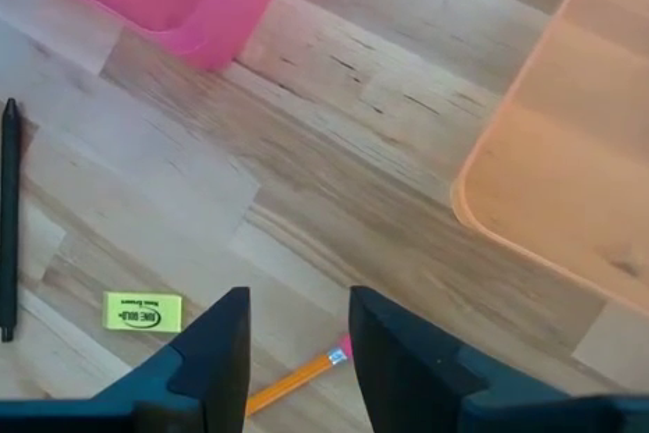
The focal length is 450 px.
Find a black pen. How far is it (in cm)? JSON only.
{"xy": [10, 155], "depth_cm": 26.9}
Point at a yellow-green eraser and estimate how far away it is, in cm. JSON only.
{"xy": [137, 311], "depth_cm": 25.0}
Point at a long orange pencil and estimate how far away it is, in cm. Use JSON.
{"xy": [339, 354], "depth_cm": 22.9}
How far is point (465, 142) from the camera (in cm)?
22.4
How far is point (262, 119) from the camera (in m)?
0.244
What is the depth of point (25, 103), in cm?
27.4
